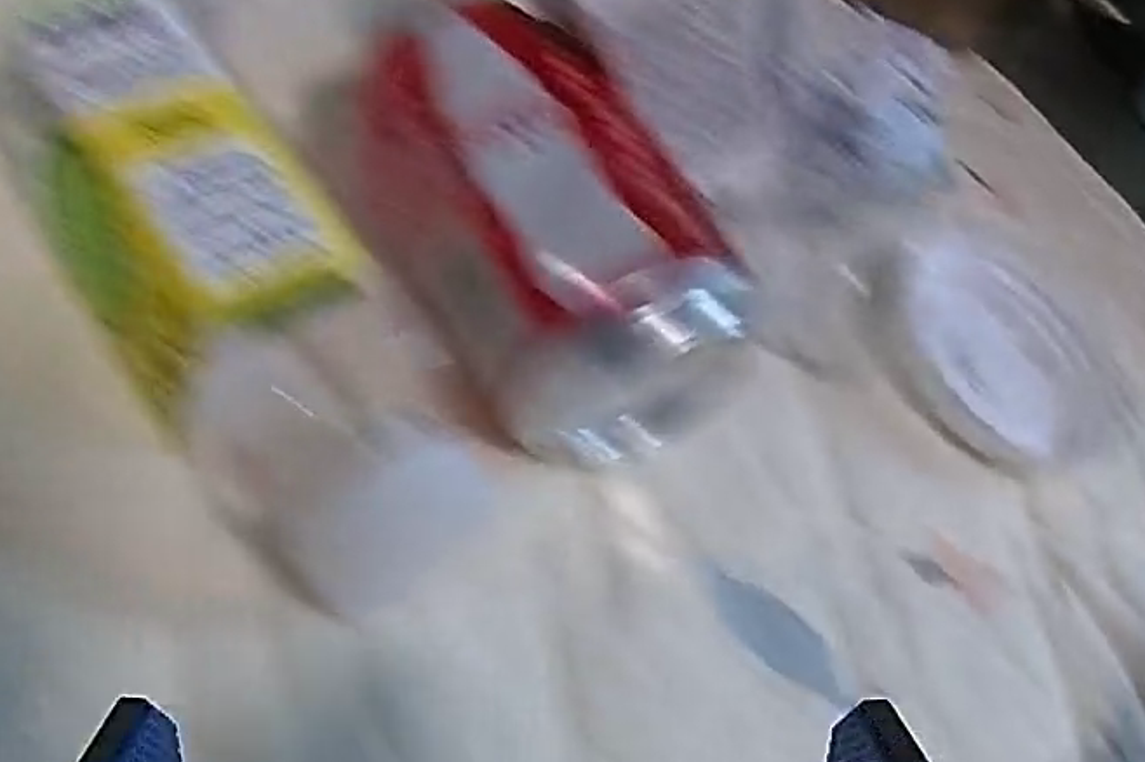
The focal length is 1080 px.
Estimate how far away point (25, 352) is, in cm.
22.7
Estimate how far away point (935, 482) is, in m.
0.302
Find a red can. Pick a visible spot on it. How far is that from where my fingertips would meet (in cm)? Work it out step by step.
Where the fingertips would meet: at (501, 718), depth ≈ 13.1 cm
Red can: at (576, 274), depth ≈ 21.8 cm
Forward = object depth - fingertip depth = 21.8 - 13.1 = 8.7 cm
Right of the fingertips ≈ 1.5 cm
Down from the fingertips ≈ -6.8 cm
Straight-line distance = √(forward² + right² + down²) = √(8.7² + 1.5² + (-6.8)²) = 11.1 cm
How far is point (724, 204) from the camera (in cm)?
32.8
